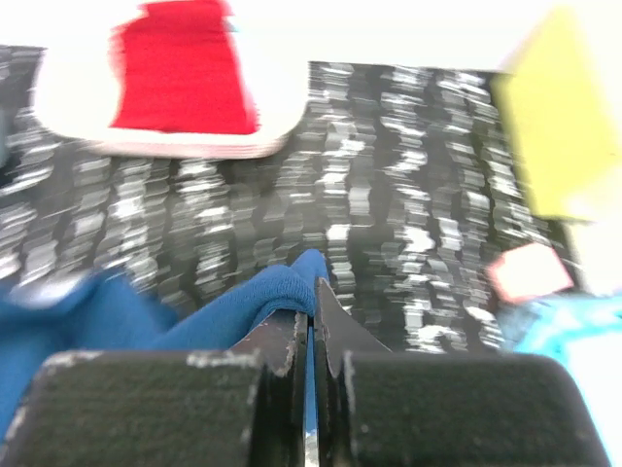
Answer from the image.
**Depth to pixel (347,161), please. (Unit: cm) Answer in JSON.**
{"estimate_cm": 63}

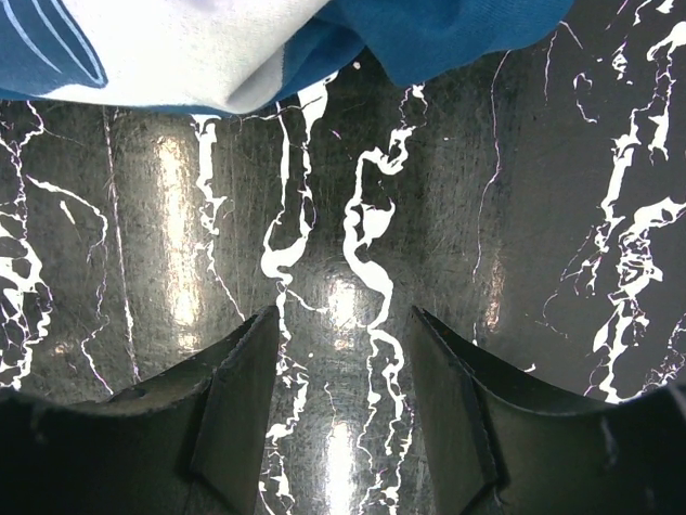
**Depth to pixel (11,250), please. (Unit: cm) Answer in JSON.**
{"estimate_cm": 20}

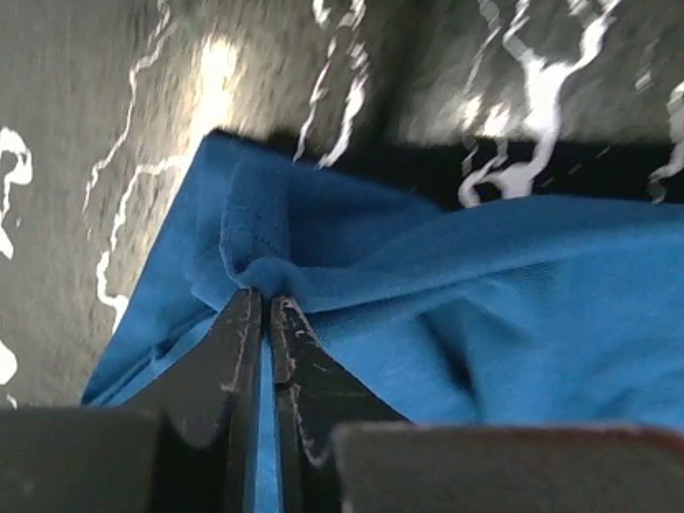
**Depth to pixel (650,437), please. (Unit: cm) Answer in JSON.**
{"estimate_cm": 4}

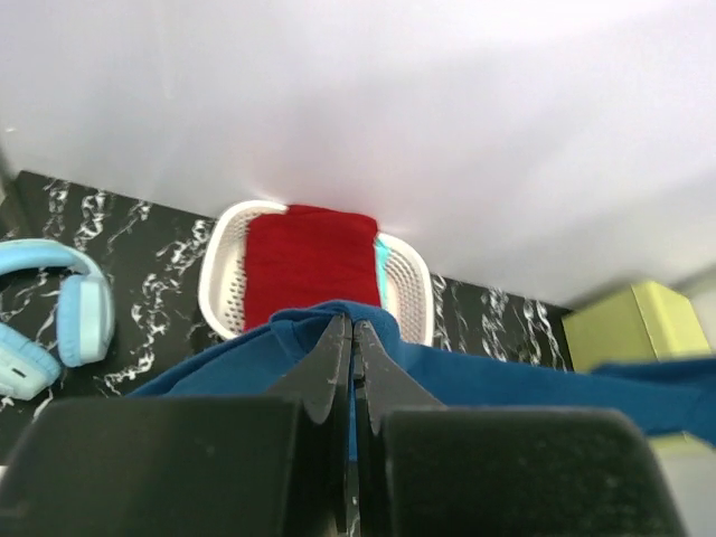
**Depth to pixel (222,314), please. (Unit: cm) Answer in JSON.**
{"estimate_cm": 65}

